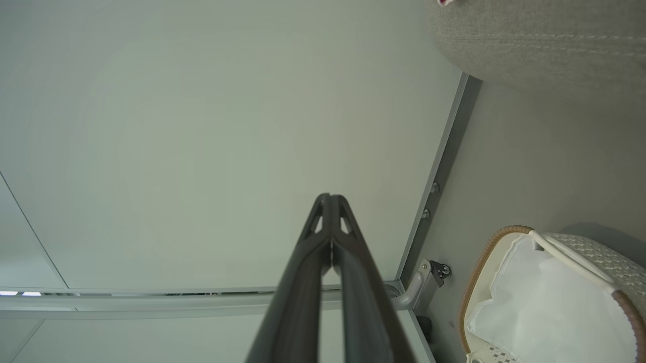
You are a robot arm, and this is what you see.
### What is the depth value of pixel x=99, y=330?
644 millimeters

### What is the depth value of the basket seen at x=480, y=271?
441 millimeters

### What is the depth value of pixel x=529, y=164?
498 millimeters

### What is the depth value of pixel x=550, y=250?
304 millimeters

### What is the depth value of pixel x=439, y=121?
648 millimeters

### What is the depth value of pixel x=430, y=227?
856 millimeters

